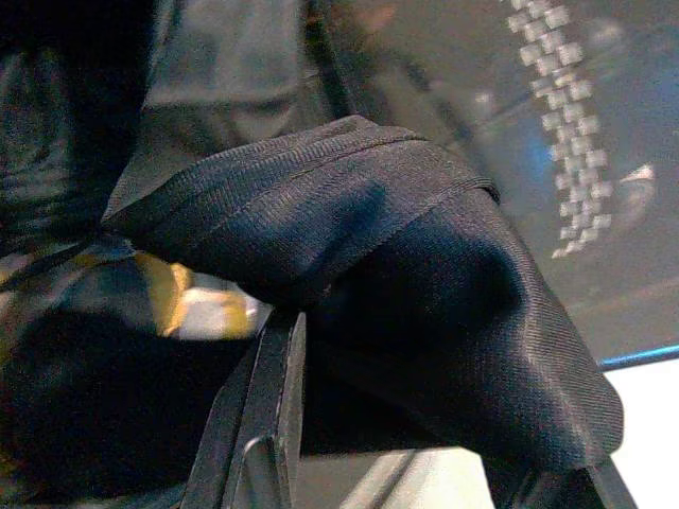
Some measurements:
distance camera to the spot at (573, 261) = 11in
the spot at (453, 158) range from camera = 4in
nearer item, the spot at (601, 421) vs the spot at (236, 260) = the spot at (601, 421)
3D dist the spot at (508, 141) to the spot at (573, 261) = 4in
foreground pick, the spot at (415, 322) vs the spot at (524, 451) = the spot at (524, 451)
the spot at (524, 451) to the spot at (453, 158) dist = 2in
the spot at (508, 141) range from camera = 11in
